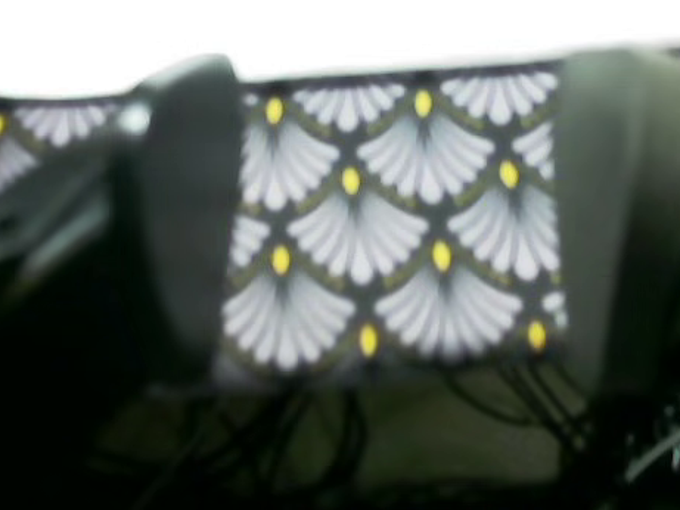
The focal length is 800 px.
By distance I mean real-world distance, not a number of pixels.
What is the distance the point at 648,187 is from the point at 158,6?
17.6cm

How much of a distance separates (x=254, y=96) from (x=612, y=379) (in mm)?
145

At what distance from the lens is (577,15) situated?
0.198 meters

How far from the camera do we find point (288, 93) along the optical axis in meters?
0.212

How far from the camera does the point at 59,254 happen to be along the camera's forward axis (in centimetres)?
8.1

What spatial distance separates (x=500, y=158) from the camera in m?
0.197

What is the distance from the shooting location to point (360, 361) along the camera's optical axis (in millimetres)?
195

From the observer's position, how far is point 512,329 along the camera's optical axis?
0.188m

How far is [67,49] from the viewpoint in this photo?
0.744ft

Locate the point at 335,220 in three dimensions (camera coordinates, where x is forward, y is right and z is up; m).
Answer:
(0.202, -0.001, 0.009)

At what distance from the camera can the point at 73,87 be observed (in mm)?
224

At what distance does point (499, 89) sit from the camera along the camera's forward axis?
20.0 centimetres

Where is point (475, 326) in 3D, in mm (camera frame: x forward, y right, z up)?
(190, 32, -16)

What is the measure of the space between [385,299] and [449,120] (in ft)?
0.158

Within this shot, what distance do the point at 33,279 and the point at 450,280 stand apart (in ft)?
0.421

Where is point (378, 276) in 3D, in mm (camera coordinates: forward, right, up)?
(198, 10, -5)
